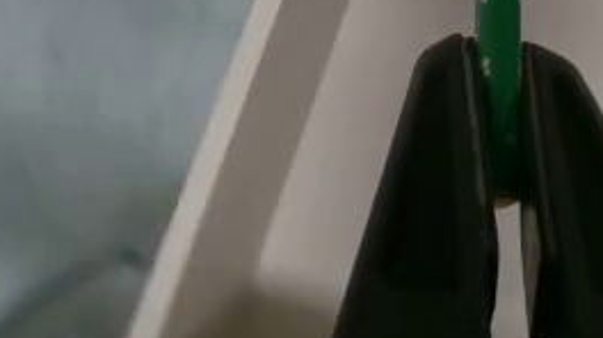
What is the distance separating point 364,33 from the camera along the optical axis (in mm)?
613

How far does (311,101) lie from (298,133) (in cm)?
2.8

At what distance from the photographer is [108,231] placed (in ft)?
3.435

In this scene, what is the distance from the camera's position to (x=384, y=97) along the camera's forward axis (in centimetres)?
60.9

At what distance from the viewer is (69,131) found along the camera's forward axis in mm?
1088

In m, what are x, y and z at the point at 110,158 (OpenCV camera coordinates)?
(-0.248, -0.017, 1.064)

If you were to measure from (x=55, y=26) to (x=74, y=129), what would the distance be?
156mm

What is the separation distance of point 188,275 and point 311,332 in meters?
0.135

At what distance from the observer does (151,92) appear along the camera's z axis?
1.061m

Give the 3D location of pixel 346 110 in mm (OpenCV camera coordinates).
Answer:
(38, -48, 613)

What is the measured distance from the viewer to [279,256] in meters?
0.613

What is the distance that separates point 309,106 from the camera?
23.88 inches

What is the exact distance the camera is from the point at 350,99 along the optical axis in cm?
61.3

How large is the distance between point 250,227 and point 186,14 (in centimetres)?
56.1

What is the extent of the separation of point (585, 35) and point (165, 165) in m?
0.630

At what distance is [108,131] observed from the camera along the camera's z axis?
1.072 meters

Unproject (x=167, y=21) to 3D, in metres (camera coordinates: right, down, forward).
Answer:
(-0.181, -0.206, 1.069)
